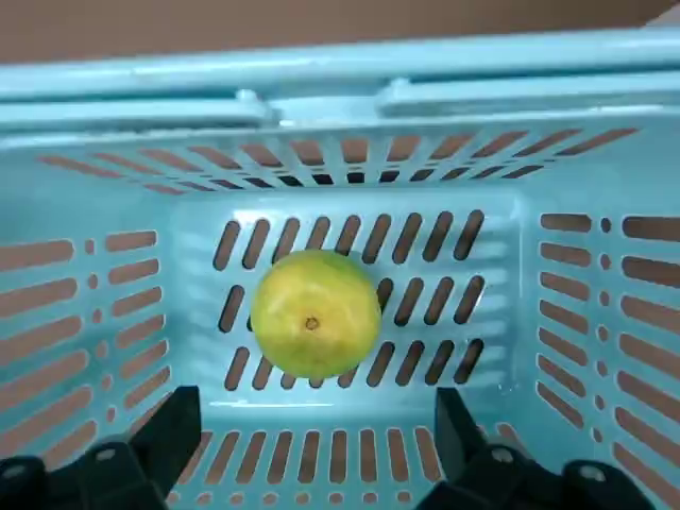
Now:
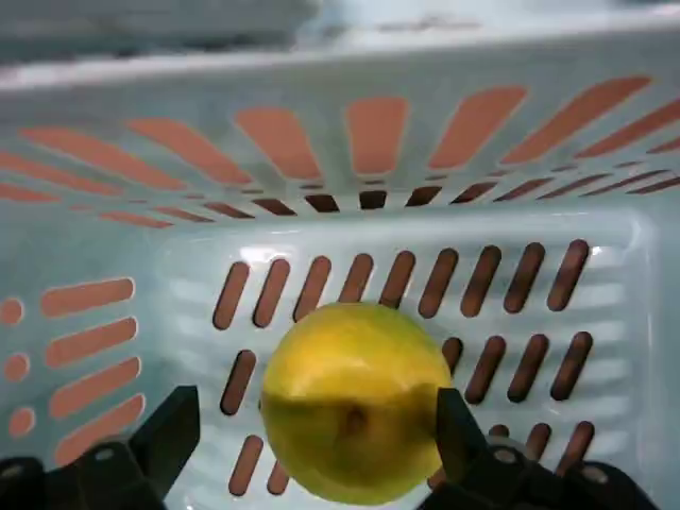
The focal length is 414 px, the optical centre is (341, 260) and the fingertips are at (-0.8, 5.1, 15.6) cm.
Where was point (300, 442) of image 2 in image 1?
[276, 342]
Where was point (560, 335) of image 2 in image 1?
[461, 277]
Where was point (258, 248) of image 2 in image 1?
[247, 211]
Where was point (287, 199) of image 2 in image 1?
[267, 178]
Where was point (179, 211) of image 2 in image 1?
[192, 184]
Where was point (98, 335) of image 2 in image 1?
[130, 269]
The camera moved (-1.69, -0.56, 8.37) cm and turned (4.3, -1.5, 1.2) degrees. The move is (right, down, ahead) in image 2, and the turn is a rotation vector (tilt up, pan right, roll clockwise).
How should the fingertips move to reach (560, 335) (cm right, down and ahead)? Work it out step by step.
Match in image 1: (461, 277)
Lens distortion: small
With the camera's turn undone = (461, 277) rotated by (-4.3, 1.5, -1.2) degrees = (474, 306)
Parallax in x = 474 - 560 = -86 px
Pixels from centre = 474 - 341 = 133 px
Depth = (focal length * move right - pixels from centre * move ahead) / parallax = (414 * (-1.69) - 133 * 8.37) / (-86) = (-699.66 - 1113.21) / (-86) = -1812.87 / (-86) = 21.1 cm
Right of the camera = (x - centre x) * depth / focal length = (560 - 341) * 21.1 / 414 = 11.2 cm
Down from the camera = (y - centre y) * depth / focal length = (335 - 260) * 21.1 / 414 = 3.8 cm
From the fingertips = (right, down, depth) - fingertips = (11.2, 3.8, 21.1) - (-0.8, 5.1, 15.6) = (12.0, -1.3, 5.5) cm
Between the fingers? no
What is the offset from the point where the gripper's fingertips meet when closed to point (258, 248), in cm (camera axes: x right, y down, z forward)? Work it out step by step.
Match in image 1: (247, 211)
Lens distortion: small
With the camera's turn undone = (247, 211) rotated by (-4.3, 1.5, -1.2) degrees = (258, 244)
Parallax in y = 244 - 248 = -4 px, too small to triangulate
Depth by eye ~ 21.7 cm
Right of the camera = (x - centre x) * depth / focal length = (258 - 341) * 21.7 / 414 = -4.4 cm
Down from the camera = (y - centre y) * depth / focal length = (248 - 260) * 21.7 / 414 = -0.6 cm
From the fingertips = (right, down, depth) - fingertips = (-4.4, -0.6, 21.7) - (-0.8, 5.1, 15.6) = (-3.6, -5.7, 6.1) cm
Between the fingers? no
